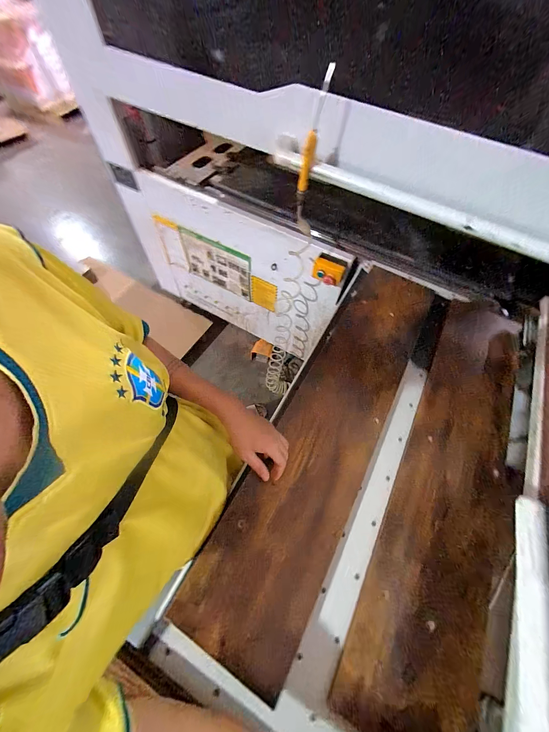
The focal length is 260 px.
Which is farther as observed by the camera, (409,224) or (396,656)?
(409,224)

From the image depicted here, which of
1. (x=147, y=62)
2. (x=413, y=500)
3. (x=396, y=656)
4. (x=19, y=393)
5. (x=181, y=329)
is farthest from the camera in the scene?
(x=181, y=329)

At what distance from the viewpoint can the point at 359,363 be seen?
0.662 meters

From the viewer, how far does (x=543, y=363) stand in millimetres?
604

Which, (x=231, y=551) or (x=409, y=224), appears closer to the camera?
(x=231, y=551)

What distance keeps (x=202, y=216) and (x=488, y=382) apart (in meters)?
1.142

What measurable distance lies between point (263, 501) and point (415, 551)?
12.06 inches

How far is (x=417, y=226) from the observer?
86.4 cm

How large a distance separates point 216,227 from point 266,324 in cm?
57.0

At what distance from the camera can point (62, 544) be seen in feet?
0.634

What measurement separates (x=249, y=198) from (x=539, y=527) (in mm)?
1193

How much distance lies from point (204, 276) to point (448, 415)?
124.5 centimetres

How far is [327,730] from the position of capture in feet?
1.275

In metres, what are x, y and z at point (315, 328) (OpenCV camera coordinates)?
(0.205, -0.189, 1.295)

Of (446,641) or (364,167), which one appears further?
(364,167)

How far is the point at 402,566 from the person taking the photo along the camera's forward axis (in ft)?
1.587

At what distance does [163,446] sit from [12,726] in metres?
0.226

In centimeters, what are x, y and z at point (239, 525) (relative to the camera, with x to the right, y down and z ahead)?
(-6.6, 30.7, 49.0)

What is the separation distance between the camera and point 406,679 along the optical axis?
0.406 m

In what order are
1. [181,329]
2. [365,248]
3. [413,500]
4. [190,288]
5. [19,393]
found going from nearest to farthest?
[19,393]
[413,500]
[365,248]
[190,288]
[181,329]

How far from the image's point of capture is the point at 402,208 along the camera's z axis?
603mm

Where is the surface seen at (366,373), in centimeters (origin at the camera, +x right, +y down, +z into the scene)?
(23.6, 1.9, 65.4)

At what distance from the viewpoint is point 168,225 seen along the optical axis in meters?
1.173
